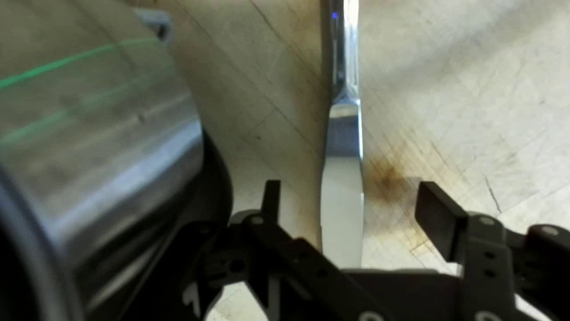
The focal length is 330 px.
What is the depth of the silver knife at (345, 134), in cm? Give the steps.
Real size ≈ 1.6 cm
Edge pixels: (327, 134), (361, 134)
Size in pixels = 361 - 327 = 34 px
Depth = focal length × real size / size in pixels = 330 × 1.6 / 34 = 15.5 cm
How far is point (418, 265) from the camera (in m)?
0.185
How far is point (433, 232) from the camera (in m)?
0.145
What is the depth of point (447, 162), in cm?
16.1
